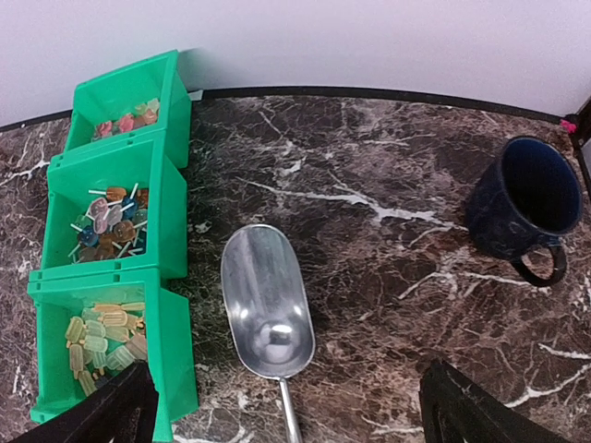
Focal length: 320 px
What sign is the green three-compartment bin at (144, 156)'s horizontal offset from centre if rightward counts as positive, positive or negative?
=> Negative.
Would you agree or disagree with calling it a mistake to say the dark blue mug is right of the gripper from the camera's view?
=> Disagree.
